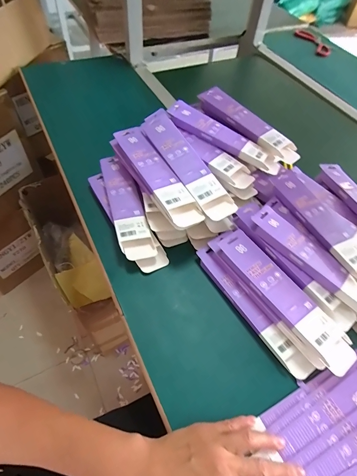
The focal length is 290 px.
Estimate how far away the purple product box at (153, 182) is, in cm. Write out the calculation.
Opposite edges: (120, 130), (193, 225)
Actual size ≈ 19.6 cm
Size in the image = √((193 - 120)² + (225 - 130)²) = 120 px
Depth = focal length · actual size / size in the image = 290 · 19.6 / 120 = 47.4 cm
